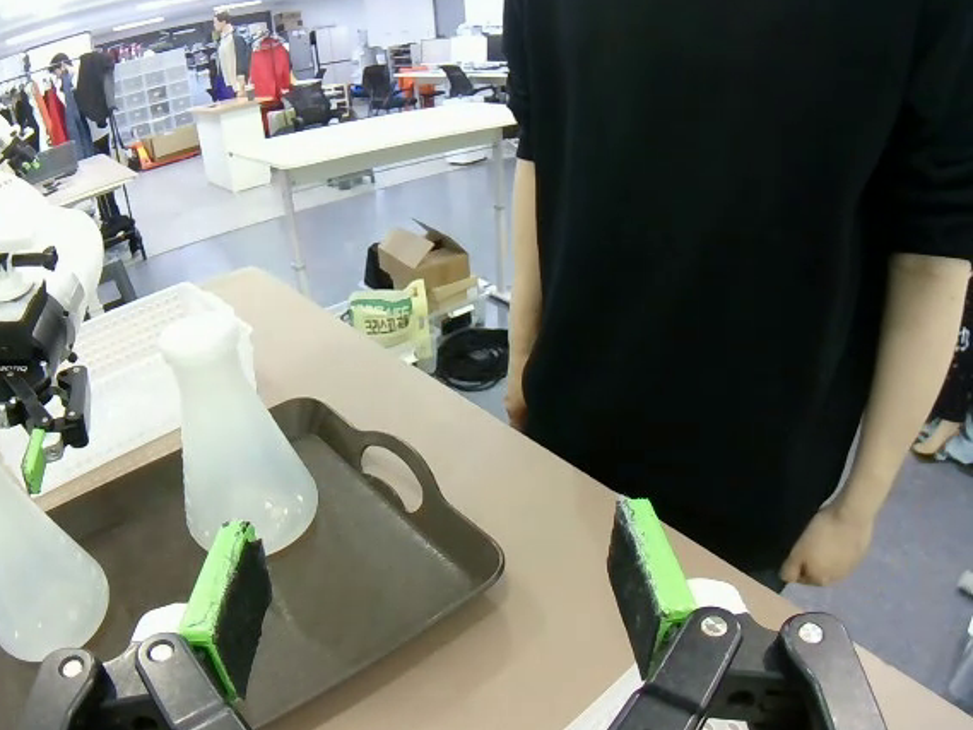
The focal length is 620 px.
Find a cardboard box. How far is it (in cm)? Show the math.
Pixel: (431, 257)
Opposite edges: (385, 270), (458, 244)
Span in the image = √((458 - 385)² + (270 - 244)²) = 77 px
Actual span ≈ 29.9 cm
Depth = focal length × actual span / span in the image = 620 × 29.9 / 77 = 240.8 cm
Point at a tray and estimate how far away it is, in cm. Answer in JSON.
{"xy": [378, 571], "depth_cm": 41.8}
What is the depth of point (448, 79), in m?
5.864
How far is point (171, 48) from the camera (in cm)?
541.1
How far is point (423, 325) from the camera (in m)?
2.144
